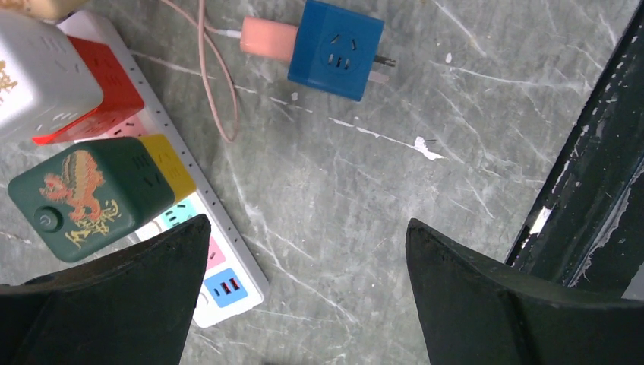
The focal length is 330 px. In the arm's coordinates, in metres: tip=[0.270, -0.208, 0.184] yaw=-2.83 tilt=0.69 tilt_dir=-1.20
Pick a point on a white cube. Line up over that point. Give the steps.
White cube: pixel (50, 87)
Spot straight below the gripper: (323, 168)
Gap right in the picture ≈ -0.144 m
Gap up in the picture ≈ 0.062 m
Picture right, in the arm's axes = (cos(yaw), sin(yaw)) = (cos(-2.83), sin(-2.83)) = (-0.952, -0.307)
Picture up, in the arm's axes = (-sin(yaw), cos(yaw)) = (0.307, -0.952)
Move = gap right · picture right + gap up · picture up = -0.144 · (-0.952, -0.307) + 0.062 · (0.307, -0.952) = (0.156, -0.015) m
Goal = tip + move = (0.270, -0.208) + (0.156, -0.015) = (0.426, -0.223) m
Length of the move = √(0.156² + (-0.015)²) = 0.157 m
Already lined up (within 0.02 m)? 0.157 ≥ 0.02, so no
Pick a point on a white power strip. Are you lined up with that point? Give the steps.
White power strip: pixel (235, 283)
Spot straight below the gripper: (323, 168)
Gap right in the picture ≈ -0.084 m
Gap up in the picture ≈ -0.112 m
Picture right, in the arm's axes = (cos(yaw), sin(yaw)) = (cos(-2.83), sin(-2.83)) = (-0.952, -0.307)
Picture up, in the arm's axes = (-sin(yaw), cos(yaw)) = (0.307, -0.952)
Move = gap right · picture right + gap up · picture up = -0.084 · (-0.952, -0.307) + (-0.112) · (0.307, -0.952) = (0.046, 0.132) m
Goal = tip + move = (0.270, -0.208) + (0.046, 0.132) = (0.316, -0.076) m
Length of the move = √(0.046² + 0.132²) = 0.140 m
Lined up (within 0.02 m)? 0.140 ≥ 0.02, so no
